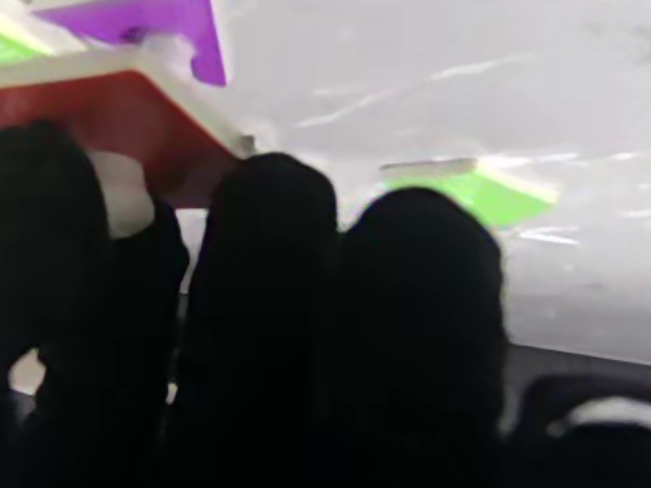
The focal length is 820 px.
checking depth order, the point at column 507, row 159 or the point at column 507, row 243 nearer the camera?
the point at column 507, row 159
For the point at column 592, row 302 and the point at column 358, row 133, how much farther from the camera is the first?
127 mm
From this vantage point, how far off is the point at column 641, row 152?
187 mm
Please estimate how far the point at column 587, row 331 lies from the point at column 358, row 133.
215 mm
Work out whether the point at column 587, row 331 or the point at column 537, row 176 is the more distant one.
the point at column 587, row 331
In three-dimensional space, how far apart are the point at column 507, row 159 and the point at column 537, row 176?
10 mm
